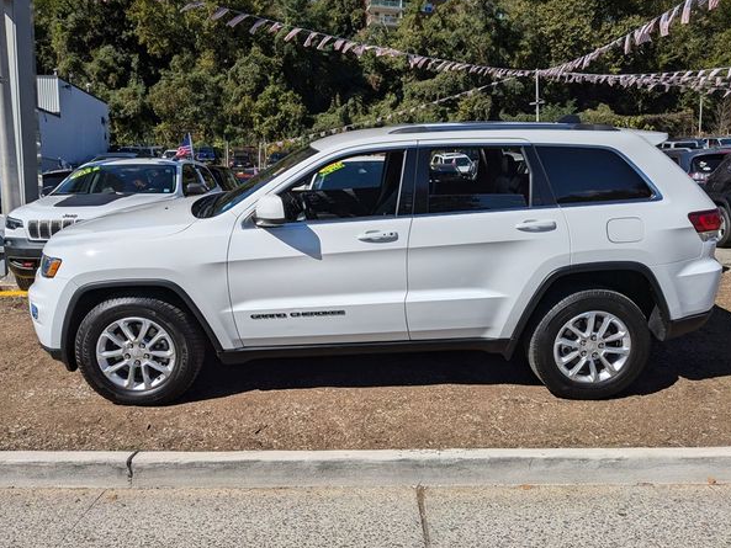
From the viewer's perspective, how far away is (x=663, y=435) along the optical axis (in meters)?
4.14

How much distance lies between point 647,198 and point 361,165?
6.47 ft

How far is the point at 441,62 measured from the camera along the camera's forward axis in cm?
1634

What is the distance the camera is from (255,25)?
13907 mm

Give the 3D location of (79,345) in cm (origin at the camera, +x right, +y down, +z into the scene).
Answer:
(-183, 46, 443)

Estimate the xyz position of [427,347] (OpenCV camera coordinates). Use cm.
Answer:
(41, 49, 454)

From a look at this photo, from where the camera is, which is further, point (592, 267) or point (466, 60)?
point (466, 60)

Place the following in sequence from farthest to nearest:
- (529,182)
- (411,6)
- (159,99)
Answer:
(411,6)
(159,99)
(529,182)

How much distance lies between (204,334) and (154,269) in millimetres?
558

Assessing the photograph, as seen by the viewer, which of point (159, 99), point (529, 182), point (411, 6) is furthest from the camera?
point (411, 6)

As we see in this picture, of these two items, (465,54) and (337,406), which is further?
(465,54)

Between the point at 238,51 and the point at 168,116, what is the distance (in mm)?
9527

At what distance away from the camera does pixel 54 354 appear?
14.8 ft

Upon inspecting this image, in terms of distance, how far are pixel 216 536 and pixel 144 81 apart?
63.3 metres

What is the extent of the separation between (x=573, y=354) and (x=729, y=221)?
285 inches

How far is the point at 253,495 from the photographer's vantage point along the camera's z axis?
145 inches

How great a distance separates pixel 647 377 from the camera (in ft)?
16.5

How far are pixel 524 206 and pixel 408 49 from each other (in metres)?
53.1

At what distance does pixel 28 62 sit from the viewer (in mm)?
9836

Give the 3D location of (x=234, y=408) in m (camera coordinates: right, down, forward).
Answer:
(-0.86, 0.89, 4.58)

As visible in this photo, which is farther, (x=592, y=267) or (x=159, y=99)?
(x=159, y=99)

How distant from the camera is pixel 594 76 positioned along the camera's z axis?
1608 cm

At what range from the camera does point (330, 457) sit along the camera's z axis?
3.77m
